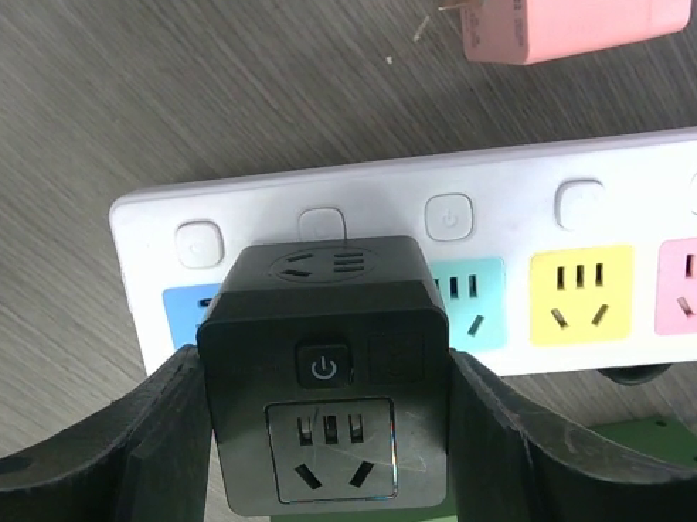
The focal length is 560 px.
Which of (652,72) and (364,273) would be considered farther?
(652,72)

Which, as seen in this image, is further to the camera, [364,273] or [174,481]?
[364,273]

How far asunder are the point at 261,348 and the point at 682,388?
30.2 centimetres

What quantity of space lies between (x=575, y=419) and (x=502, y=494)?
25.7 centimetres

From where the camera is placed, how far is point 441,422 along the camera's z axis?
13.6 centimetres

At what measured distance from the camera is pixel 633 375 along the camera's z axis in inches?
11.11

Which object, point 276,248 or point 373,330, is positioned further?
point 276,248

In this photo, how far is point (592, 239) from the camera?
183mm

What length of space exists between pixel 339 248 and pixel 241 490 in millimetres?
79

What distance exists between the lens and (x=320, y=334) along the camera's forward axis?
12.9cm

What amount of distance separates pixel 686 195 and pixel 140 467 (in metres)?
0.178

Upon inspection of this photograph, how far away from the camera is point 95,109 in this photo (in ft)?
0.727

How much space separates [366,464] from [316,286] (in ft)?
0.154

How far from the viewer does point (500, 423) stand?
0.312 feet

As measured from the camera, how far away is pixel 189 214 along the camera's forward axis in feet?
0.603

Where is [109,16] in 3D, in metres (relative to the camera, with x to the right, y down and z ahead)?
(-0.089, -0.092, 0.212)

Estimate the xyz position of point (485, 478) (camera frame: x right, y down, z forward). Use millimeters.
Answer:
(26, 42, 105)

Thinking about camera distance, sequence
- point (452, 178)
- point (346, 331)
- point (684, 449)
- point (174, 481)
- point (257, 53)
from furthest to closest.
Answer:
point (684, 449) > point (257, 53) > point (452, 178) > point (346, 331) > point (174, 481)

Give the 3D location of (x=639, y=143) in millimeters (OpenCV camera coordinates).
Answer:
(92, -37, 178)

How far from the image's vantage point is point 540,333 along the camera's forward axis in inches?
7.55

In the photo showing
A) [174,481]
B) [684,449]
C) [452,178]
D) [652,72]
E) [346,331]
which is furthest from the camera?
[684,449]

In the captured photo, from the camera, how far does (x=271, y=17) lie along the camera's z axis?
0.222 meters

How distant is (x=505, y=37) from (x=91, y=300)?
0.660ft
